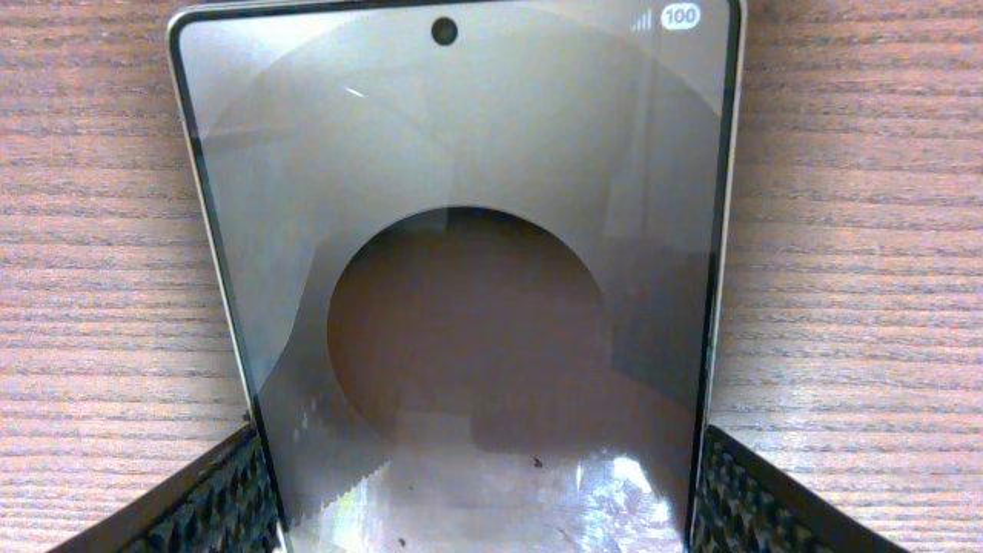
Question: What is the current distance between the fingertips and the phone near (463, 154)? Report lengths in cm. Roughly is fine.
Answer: 6 centimeters

